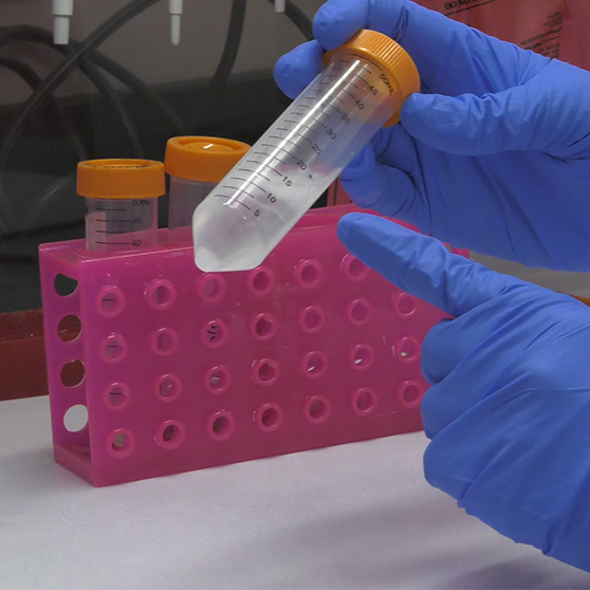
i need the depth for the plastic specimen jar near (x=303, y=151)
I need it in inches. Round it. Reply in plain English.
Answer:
Somewhere near 25 in.
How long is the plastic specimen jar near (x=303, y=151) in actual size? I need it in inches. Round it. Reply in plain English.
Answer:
4 in or so.
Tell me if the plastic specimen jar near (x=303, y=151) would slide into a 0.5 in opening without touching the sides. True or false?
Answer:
false
